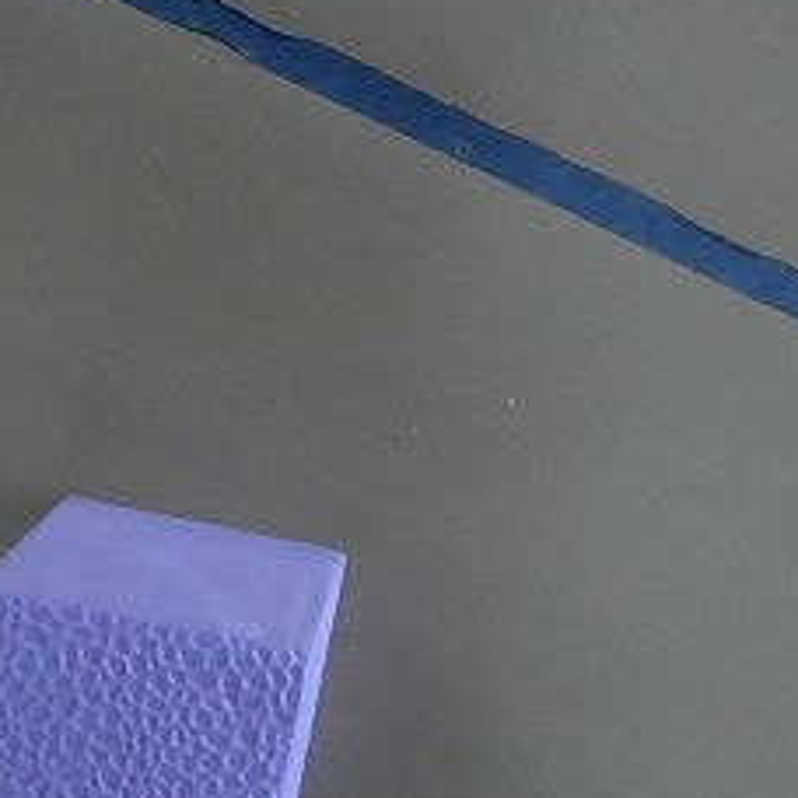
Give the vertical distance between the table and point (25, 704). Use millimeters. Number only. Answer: 61
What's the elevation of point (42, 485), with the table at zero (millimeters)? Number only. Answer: 0
